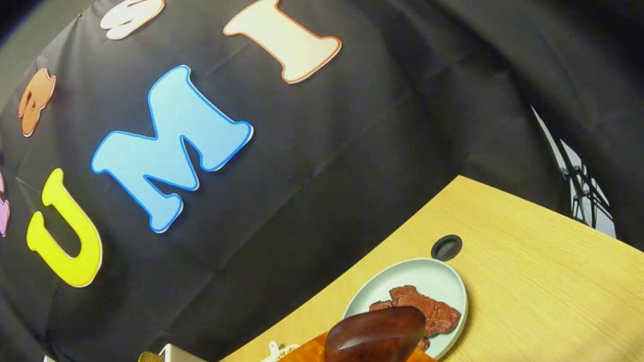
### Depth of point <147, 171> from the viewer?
roughly 565 mm

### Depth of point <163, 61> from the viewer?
roughly 534 mm

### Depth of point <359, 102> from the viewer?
roughly 577 mm

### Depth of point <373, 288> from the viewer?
roughly 396 mm

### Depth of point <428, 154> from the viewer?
roughly 599 mm

